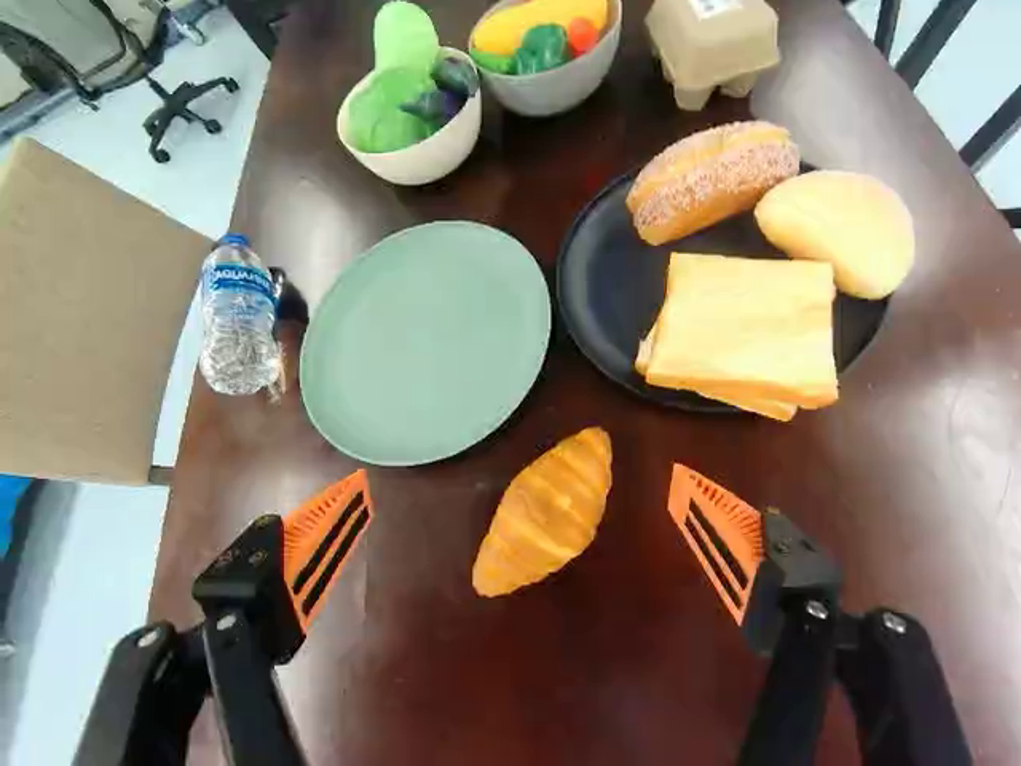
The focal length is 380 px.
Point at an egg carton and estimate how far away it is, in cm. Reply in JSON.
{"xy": [713, 45], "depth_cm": 34.0}
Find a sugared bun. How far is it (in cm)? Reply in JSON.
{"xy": [710, 177], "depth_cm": 29.8}
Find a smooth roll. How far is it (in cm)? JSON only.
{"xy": [839, 232], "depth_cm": 26.3}
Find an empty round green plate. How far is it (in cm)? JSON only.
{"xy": [425, 343], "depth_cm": 37.1}
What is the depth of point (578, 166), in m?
0.41
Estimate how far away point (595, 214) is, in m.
0.36
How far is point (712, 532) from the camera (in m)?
0.14
